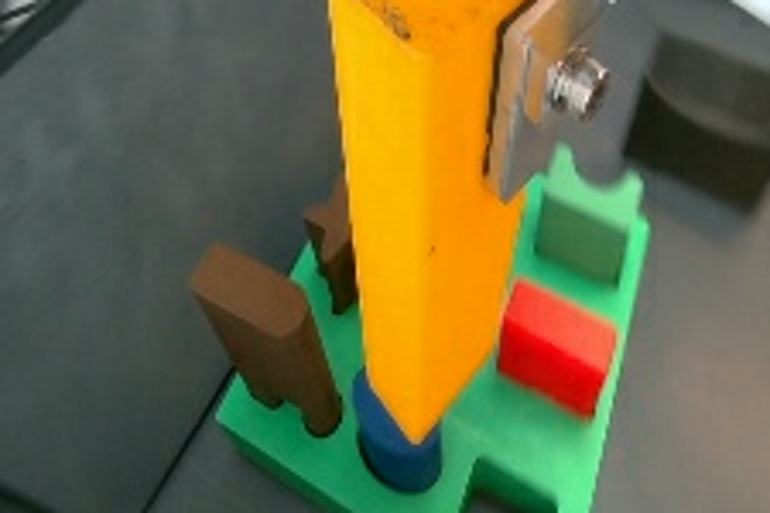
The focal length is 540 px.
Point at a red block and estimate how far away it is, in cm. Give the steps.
Position in the image: (549, 343)
Edges: (534, 388), (575, 306)
Apparent size = sqrt((575 - 534)^2 + (388 - 306)^2) = 92 px
Real size: about 5.2 cm
Distance from the camera = focal length * real size / apparent size = 540 * 5.2 / 92 = 30.5 cm
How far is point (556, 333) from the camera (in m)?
0.304
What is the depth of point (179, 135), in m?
0.394
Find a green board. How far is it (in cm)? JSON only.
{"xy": [508, 442], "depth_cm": 32.9}
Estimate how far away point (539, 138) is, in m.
0.140
